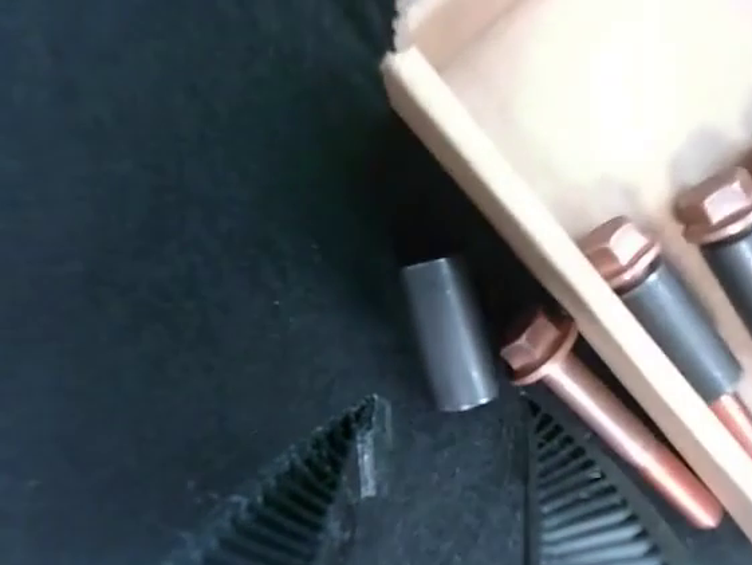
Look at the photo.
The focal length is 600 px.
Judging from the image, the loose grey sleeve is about 3.5 cm long.
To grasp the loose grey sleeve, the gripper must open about 1.5 cm.
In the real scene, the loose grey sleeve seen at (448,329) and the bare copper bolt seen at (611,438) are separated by 5.2 cm, point to point.
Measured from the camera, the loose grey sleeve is 13.8 cm away.
